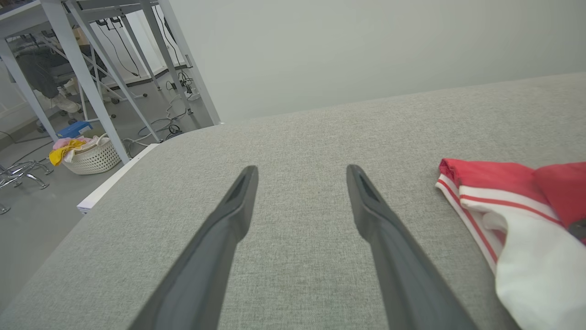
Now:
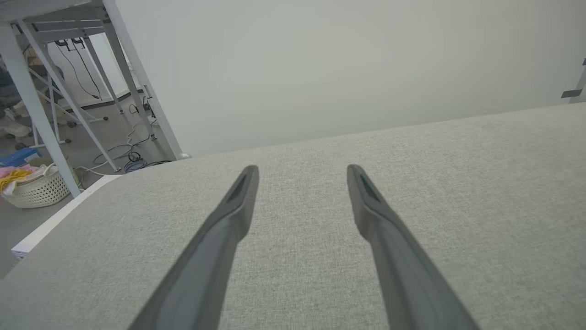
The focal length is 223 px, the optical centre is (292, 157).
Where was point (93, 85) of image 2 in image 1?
[132, 63]
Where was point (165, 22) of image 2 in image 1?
out of view
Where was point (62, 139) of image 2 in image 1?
[109, 114]
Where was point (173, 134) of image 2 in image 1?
[212, 103]
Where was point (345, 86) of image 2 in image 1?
[385, 50]
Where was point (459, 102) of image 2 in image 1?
[512, 67]
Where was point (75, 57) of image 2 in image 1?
[115, 36]
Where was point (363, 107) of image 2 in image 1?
[404, 73]
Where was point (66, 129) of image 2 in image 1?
[110, 105]
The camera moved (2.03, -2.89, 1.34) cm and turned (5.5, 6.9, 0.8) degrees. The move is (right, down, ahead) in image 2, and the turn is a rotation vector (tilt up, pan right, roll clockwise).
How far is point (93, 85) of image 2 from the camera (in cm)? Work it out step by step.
Match in image 1: (132, 63)
Lens distortion: too large to triangulate
Depth by eye ≈ 206.4 cm
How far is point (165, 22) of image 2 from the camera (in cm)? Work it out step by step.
Match in image 1: out of view, so can't triangulate
Depth by eye ≈ 49.3 cm
